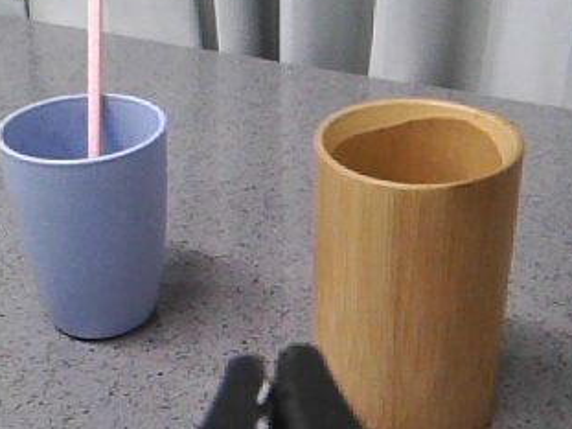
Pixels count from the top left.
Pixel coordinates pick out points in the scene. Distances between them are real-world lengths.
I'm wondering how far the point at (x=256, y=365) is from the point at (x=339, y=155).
261 mm
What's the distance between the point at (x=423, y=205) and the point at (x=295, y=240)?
221 mm
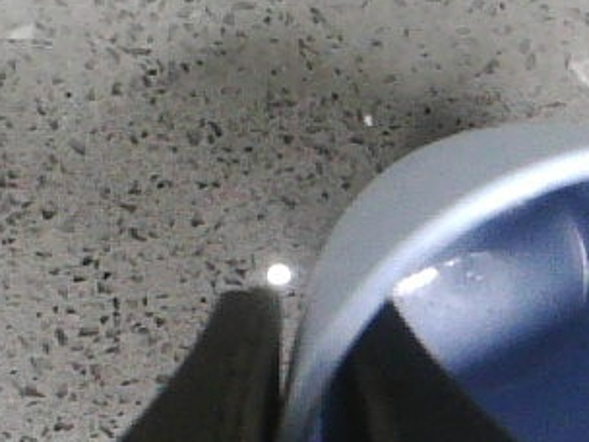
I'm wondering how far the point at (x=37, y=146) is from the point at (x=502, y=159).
110 mm
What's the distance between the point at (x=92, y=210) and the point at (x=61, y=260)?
12 mm
